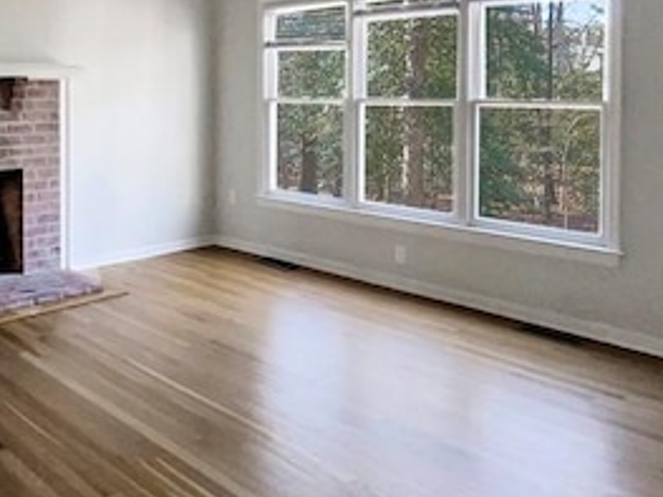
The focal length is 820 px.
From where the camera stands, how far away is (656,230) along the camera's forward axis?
4651 mm

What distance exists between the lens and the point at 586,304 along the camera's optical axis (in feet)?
16.3

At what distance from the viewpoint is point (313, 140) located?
651 centimetres

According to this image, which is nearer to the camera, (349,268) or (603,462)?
(603,462)

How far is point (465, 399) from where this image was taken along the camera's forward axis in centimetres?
386

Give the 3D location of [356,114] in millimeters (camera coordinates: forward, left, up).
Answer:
(6123, -148, 968)

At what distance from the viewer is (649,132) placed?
15.2 ft

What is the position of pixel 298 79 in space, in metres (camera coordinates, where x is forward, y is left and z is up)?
(6.56, 0.29, 1.33)

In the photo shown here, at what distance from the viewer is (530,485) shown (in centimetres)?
305

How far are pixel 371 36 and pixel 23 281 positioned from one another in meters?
3.00

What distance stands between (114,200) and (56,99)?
0.96 m

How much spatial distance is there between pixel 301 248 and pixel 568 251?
7.27 feet

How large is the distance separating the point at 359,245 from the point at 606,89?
2026 mm

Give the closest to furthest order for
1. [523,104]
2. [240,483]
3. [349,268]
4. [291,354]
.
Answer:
[240,483]
[291,354]
[523,104]
[349,268]

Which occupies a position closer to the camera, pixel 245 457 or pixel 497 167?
pixel 245 457

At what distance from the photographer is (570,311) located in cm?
503

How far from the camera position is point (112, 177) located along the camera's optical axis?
247 inches

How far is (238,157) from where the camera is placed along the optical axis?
6.95m

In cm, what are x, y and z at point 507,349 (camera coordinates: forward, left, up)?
(464, -92, -55)

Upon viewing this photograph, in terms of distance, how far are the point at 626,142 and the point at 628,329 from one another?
101 centimetres

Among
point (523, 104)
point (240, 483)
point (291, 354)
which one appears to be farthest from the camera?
point (523, 104)

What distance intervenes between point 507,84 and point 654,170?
41.3 inches

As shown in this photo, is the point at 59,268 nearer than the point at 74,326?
No
